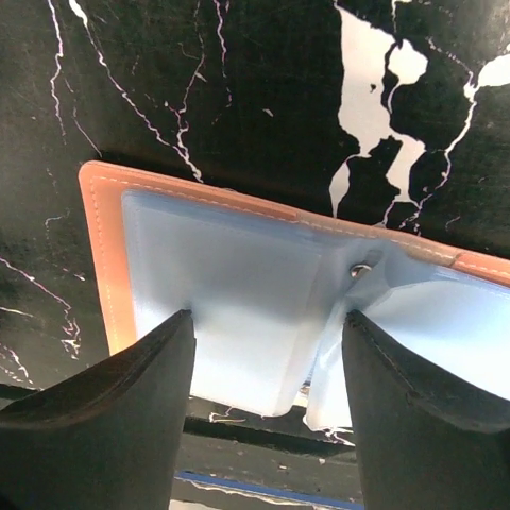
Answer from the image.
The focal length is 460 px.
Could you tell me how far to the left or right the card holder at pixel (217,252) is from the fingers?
14 mm left
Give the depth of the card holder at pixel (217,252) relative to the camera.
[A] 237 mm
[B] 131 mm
[B]
